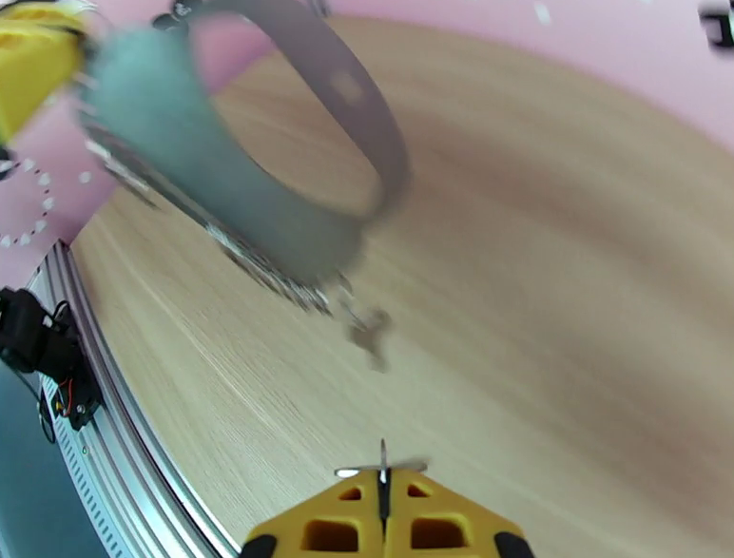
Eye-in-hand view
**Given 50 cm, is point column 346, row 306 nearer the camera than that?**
Yes.

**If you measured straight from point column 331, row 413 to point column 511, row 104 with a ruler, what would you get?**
Approx. 40.9 cm.

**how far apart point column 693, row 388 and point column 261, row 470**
Approx. 37.4 cm.

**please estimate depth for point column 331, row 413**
Approx. 30.9 cm.

